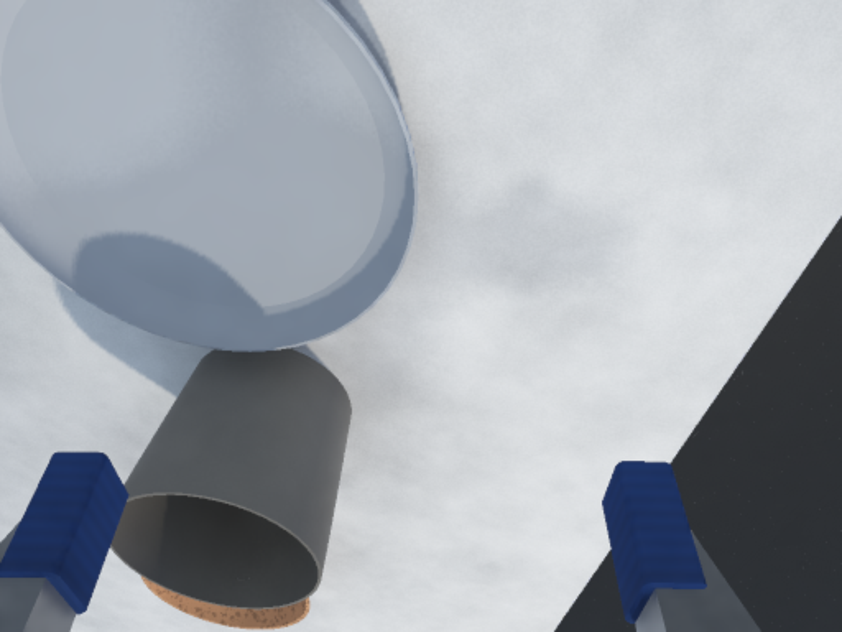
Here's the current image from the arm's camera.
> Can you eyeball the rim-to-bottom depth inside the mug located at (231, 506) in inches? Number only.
3.0
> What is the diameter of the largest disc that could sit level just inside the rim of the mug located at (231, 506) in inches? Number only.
3.2
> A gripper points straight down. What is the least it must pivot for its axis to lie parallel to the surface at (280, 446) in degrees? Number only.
3
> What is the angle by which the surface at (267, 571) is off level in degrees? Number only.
87
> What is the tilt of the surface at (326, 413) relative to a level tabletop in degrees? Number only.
86
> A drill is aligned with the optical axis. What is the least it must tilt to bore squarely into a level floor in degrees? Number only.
42
